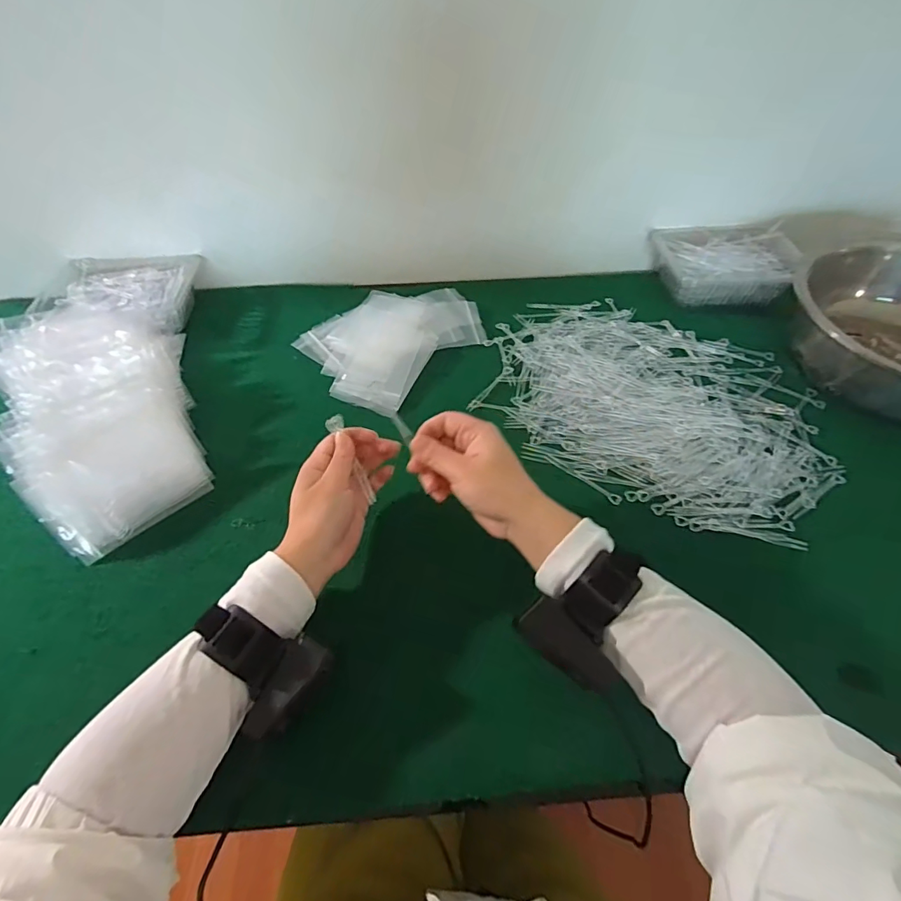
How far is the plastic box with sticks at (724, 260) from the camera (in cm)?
65.0
